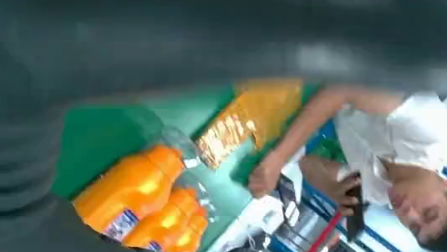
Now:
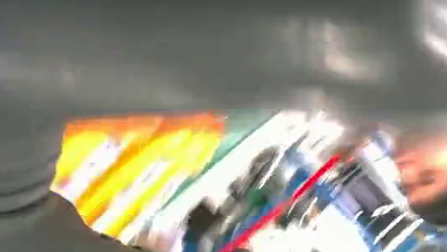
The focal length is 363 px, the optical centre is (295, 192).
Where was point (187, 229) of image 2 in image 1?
out of view
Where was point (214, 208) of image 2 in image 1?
out of view
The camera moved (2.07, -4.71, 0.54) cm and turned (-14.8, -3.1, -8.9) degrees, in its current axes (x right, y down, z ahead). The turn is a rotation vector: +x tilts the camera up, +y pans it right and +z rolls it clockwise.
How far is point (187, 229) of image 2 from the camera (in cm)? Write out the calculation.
Same point in image 1: out of view, so can't triangulate
Depth: about 108.6 cm
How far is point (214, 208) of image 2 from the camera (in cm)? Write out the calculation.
Same point in image 1: out of view, so can't triangulate
Depth: about 104.7 cm
